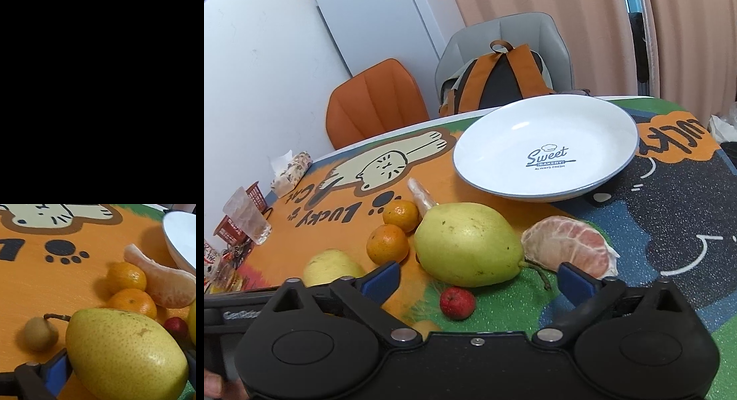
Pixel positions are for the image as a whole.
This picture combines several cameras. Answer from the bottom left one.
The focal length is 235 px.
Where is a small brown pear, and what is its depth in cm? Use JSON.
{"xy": [40, 333], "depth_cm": 16.7}
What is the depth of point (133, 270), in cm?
23.1
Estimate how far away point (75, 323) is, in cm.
12.8
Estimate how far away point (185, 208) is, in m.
1.578
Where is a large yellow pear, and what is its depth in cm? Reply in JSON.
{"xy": [126, 358], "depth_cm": 11.0}
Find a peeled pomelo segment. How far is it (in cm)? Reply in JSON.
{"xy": [163, 279], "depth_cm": 23.1}
